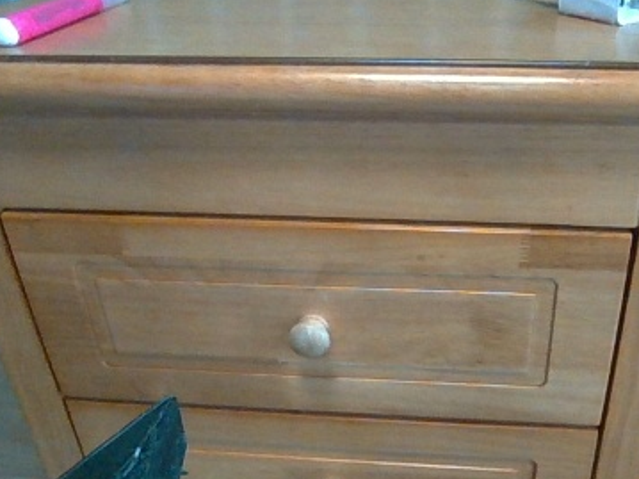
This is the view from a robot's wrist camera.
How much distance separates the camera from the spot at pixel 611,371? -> Roughly 42.5cm.
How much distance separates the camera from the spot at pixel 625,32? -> Roughly 38.1cm.
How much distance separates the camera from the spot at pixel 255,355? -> Roughly 46.6cm.
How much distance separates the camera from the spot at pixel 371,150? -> Roughly 37.7cm.
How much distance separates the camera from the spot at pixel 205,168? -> Roughly 40.4cm.
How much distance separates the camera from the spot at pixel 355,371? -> Roughly 45.6cm.
